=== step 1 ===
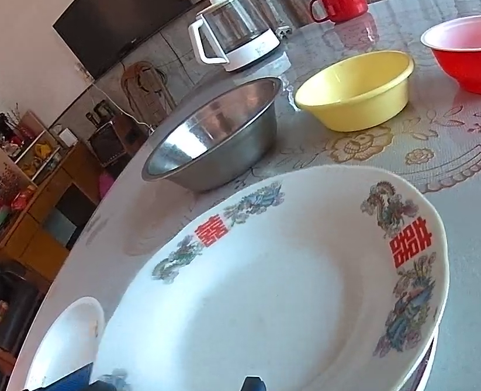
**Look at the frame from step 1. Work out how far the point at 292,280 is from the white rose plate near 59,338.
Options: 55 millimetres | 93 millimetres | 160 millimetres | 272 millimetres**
272 millimetres

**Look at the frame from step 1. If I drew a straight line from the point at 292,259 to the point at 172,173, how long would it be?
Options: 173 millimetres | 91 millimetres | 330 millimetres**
173 millimetres

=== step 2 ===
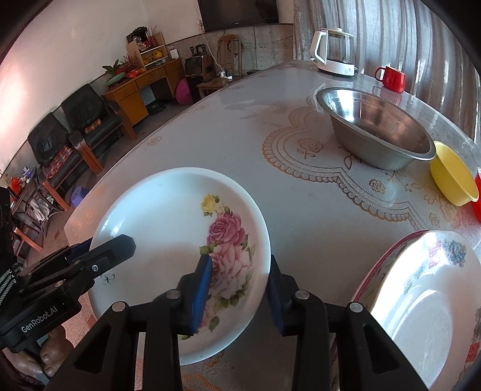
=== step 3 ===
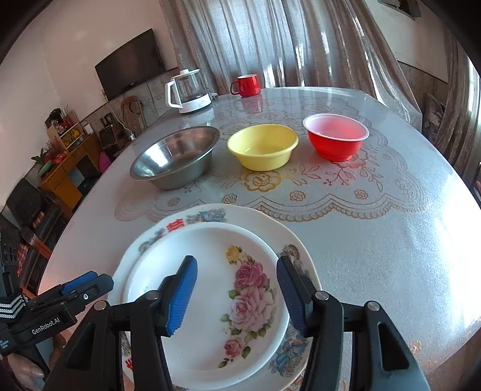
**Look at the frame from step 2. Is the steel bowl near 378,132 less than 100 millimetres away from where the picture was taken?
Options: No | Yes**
No

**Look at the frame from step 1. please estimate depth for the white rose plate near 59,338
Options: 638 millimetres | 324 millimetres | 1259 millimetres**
324 millimetres

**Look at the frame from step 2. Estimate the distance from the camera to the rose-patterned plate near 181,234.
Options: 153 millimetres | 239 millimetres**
153 millimetres

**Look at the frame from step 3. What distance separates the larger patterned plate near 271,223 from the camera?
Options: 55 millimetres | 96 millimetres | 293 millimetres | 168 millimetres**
168 millimetres

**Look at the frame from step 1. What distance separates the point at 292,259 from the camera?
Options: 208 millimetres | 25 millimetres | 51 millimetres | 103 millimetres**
208 millimetres

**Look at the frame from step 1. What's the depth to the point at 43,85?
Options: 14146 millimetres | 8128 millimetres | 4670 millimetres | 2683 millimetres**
2683 millimetres

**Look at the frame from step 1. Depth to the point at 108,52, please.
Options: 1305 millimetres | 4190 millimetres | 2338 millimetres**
2338 millimetres

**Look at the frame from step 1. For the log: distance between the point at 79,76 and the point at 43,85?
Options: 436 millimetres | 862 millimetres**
436 millimetres

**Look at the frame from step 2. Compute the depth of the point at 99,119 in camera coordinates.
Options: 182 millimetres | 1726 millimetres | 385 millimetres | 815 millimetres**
1726 millimetres

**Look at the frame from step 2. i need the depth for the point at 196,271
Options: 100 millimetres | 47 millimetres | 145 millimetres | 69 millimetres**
100 millimetres

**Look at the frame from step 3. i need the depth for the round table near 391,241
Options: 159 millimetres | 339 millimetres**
159 millimetres

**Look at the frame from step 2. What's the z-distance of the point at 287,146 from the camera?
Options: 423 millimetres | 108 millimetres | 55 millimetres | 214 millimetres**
214 millimetres

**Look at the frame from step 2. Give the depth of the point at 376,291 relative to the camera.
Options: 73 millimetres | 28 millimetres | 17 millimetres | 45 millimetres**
73 millimetres

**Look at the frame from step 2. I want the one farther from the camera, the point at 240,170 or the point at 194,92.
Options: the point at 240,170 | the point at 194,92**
the point at 194,92

